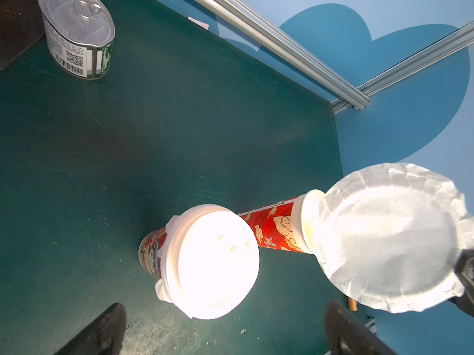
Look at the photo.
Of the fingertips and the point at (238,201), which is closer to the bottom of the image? The fingertips
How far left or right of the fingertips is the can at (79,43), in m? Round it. 0.17 metres to the left
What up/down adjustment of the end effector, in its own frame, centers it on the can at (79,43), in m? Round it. 0.13 metres up
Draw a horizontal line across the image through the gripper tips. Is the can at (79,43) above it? Yes
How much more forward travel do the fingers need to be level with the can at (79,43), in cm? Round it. About 22 centimetres
